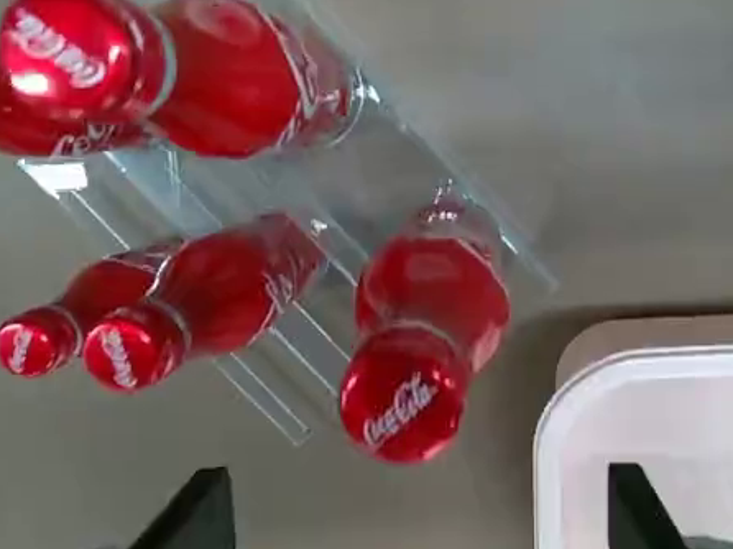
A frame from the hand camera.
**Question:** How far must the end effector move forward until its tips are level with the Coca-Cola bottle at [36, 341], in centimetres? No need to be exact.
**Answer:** 12cm

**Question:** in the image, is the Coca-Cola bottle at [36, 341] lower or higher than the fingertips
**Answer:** Higher

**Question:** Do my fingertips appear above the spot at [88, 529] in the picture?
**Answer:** Yes

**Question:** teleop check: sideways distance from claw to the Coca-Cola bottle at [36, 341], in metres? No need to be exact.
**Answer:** Left: 0.18m

